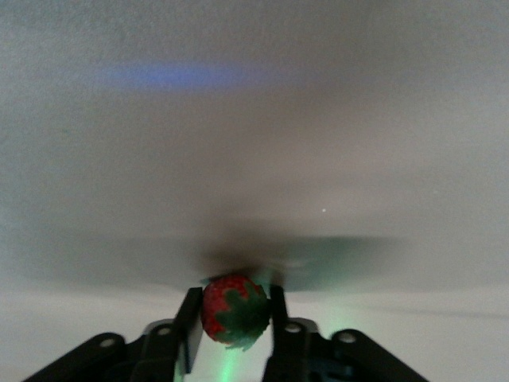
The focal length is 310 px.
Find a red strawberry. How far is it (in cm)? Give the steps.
Pixel: (235, 313)
Opposite edges: (231, 348), (240, 275)
Span in pixels = sqrt((240 - 231)^2 + (348 - 275)^2) = 74 px
Actual span ≈ 3.2 cm
Distance = focal length * actual span / span in pixels = 310 * 3.2 / 74 = 13.4 cm
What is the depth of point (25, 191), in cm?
11.9
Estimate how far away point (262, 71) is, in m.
0.075
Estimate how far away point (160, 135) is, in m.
0.092
